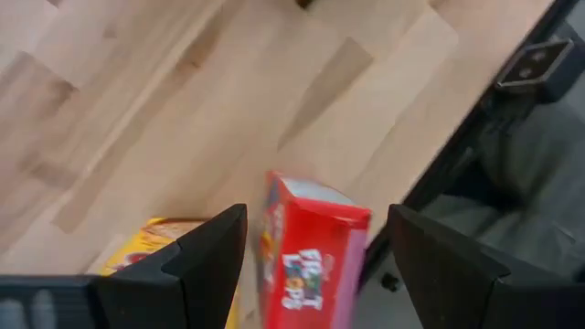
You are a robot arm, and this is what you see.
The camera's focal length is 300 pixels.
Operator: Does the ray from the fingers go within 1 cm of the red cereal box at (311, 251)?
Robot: no
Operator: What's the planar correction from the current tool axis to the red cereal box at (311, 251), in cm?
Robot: 0.2 to the left, 2.8 down
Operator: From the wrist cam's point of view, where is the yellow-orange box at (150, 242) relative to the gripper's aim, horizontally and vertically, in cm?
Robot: 10.2 to the left, 5.4 down
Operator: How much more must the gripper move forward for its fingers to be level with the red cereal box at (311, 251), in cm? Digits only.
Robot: 1.9
